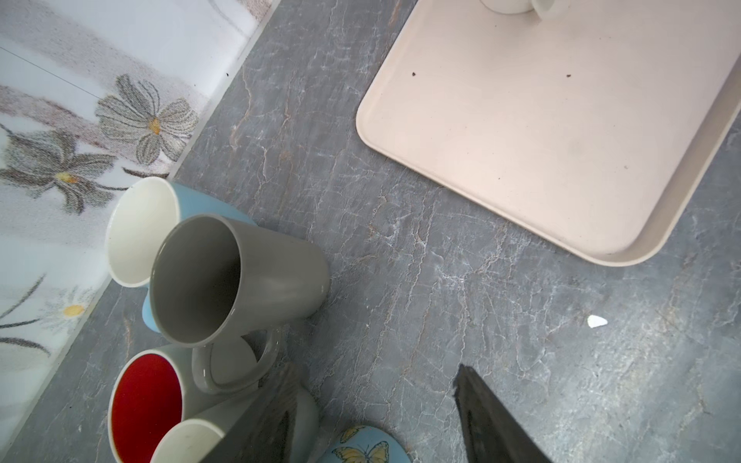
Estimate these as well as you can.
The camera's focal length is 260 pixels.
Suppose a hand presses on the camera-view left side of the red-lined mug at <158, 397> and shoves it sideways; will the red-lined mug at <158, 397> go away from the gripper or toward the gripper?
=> toward the gripper
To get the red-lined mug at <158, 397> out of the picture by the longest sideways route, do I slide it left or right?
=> right
